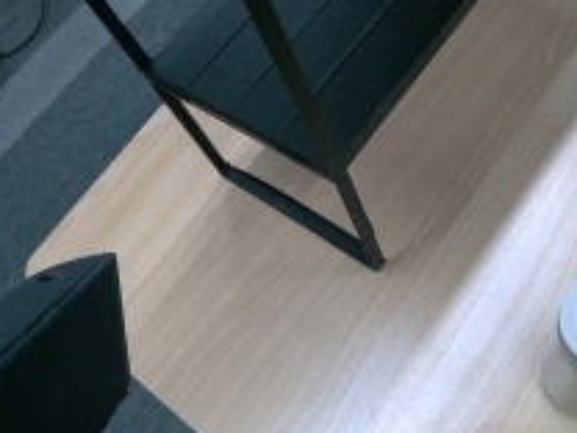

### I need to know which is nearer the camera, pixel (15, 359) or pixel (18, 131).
I'd say pixel (15, 359).

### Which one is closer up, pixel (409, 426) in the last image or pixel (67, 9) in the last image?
Looks like pixel (409, 426) in the last image.

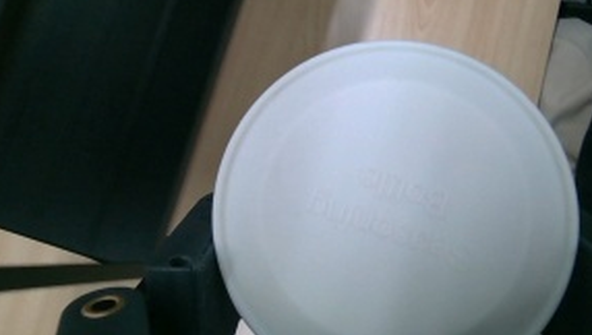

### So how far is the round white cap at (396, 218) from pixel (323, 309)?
Just about 21 mm.

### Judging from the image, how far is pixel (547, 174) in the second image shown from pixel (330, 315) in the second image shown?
My estimate is 46 mm.

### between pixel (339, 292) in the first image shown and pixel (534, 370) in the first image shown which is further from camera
Pixel (339, 292) in the first image shown, it's more distant.

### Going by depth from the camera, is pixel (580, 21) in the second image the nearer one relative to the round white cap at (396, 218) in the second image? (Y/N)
N

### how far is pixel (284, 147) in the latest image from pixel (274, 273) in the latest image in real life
It's about 23 mm.

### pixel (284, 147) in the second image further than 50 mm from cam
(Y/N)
Y

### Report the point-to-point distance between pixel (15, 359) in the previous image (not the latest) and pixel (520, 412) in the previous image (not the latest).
I get 500 mm.

